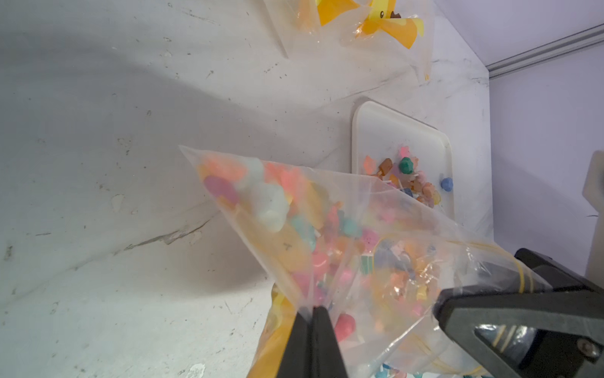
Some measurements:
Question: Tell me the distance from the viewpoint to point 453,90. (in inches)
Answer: Its depth is about 20.3 inches.

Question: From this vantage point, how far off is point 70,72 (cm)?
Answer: 16.3 centimetres from the camera.

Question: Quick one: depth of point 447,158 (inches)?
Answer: Approximately 18.2 inches.

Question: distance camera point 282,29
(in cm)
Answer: Close to 25.8 centimetres.

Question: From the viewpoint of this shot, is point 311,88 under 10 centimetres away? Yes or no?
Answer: No.

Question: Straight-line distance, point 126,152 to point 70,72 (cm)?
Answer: Close to 5.3 centimetres.

